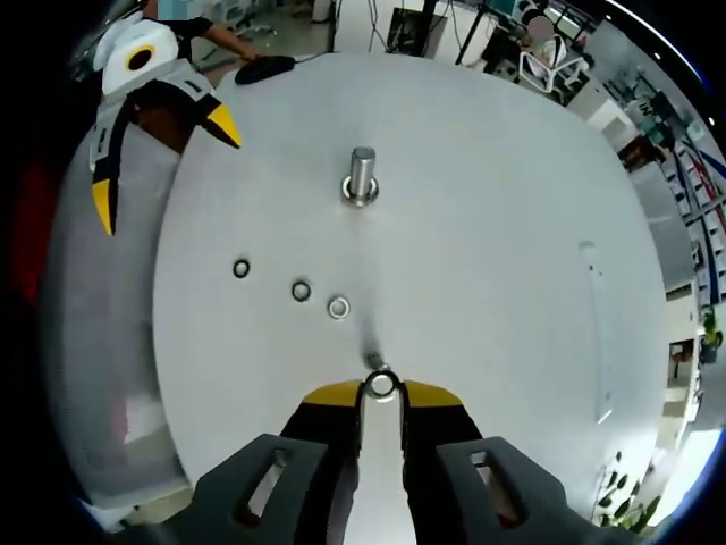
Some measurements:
Measured point to point, the surface at <220, 176> and the surface at <515, 226> are 354 millimeters apart.
Measured in 3D, the distance from the surface at <293, 400> to the surface at <250, 246> is 145 millimeters.
The range from the camera to the surface at <530, 141> is 301 millimeters.
The vector from the surface at <269, 401> to the surface at <528, 106> has a length of 672 millimeters.
The surface at <528, 106> has a depth from the camera of 343 millimeters.
Depth-wise, of the surface at <293, 400> and the surface at <250, 246>, the nearer is the surface at <293, 400>.
